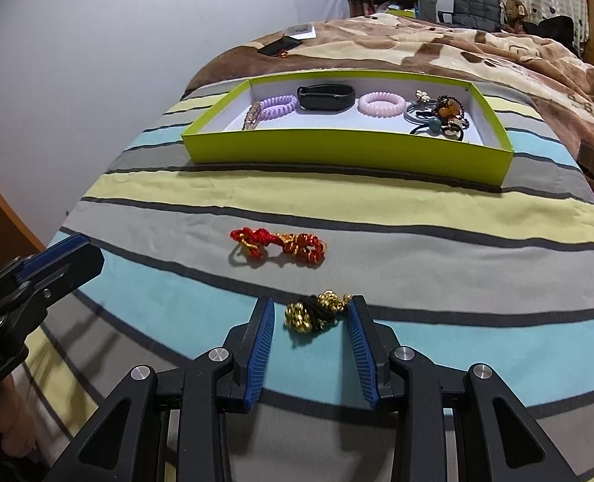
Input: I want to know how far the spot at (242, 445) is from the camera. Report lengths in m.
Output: 0.090 m
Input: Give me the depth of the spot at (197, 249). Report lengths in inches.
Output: 6.7 in
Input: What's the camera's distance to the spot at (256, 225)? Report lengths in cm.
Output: 17.1 cm
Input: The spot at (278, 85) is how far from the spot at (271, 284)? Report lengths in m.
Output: 0.266 m
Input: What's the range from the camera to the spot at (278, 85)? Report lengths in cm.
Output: 29.4 cm
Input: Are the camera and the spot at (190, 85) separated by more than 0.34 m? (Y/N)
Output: Y
